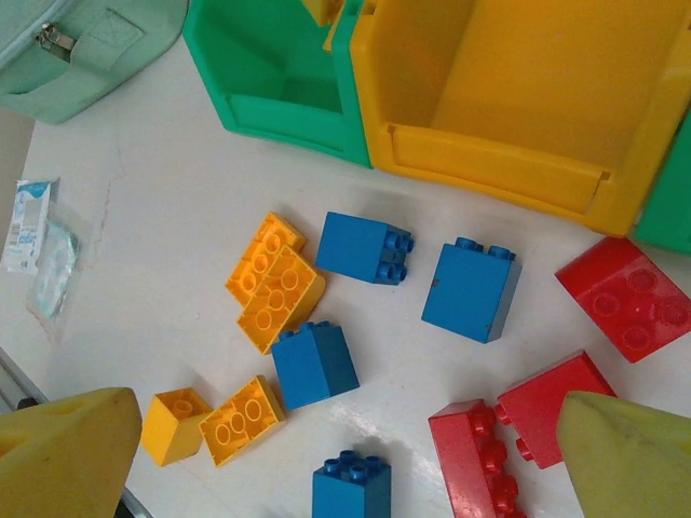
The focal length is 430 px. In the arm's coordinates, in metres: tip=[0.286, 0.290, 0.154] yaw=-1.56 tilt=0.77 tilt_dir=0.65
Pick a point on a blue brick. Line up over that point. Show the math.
Blue brick: at (473, 285)
Where the gripper would land: (488, 356)
Gap right in the picture: about 0.001 m
Gap up in the picture: about 0.035 m
Picture right, in the arm's axes = (cos(yaw), sin(yaw)) = (cos(-1.56), sin(-1.56)) = (0.011, -1.000)
Picture up, in the arm's axes = (-sin(yaw), cos(yaw)) = (1.000, 0.011)
Move = gap right * picture right + gap up * picture up = 0.001 * (0.011, -1.000) + 0.035 * (1.000, 0.011) = (0.035, -0.001) m
Target = tip + move = (0.286, 0.290) + (0.035, -0.001) = (0.321, 0.289) m
Length of the move = sqrt(0.035^2 + (-0.001)^2) = 0.035 m
Lined up to begin with (within 0.02 m)? 0.035 >= 0.02, so no
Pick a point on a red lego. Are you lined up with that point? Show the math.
Red lego: at (632, 301)
Where the gripper would land: (488, 356)
Gap right in the picture: about 0.061 m
Gap up in the picture: about 0.026 m
Picture right, in the arm's axes = (cos(yaw), sin(yaw)) = (cos(-1.56), sin(-1.56)) = (0.011, -1.000)
Picture up, in the arm's axes = (-sin(yaw), cos(yaw)) = (1.000, 0.011)
Move = gap right * picture right + gap up * picture up = 0.061 * (0.011, -1.000) + 0.026 * (1.000, 0.011) = (0.027, -0.061) m
Target = tip + move = (0.286, 0.290) + (0.027, -0.061) = (0.313, 0.229) m
Length of the move = sqrt(0.027^2 + (-0.061)^2) = 0.067 m
Lined up (within 0.02 m)? 0.067 >= 0.02, so no
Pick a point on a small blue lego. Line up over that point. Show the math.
Small blue lego: at (351, 488)
Where the gripper would land: (488, 356)
Gap right in the picture: about -0.063 m
Gap up in the picture: about -0.065 m
Picture right, in the arm's axes = (cos(yaw), sin(yaw)) = (cos(-1.56), sin(-1.56)) = (0.011, -1.000)
Picture up, in the arm's axes = (-sin(yaw), cos(yaw)) = (1.000, 0.011)
Move = gap right * picture right + gap up * picture up = -0.063 * (0.011, -1.000) + (-0.065) * (1.000, 0.011) = (-0.066, 0.062) m
Target = tip + move = (0.286, 0.290) + (-0.066, 0.062) = (0.220, 0.352) m
Length of the move = sqrt((-0.066)^2 + 0.062^2) = 0.091 m
Lined up to begin with (within 0.02 m)? 0.091 >= 0.02, so no
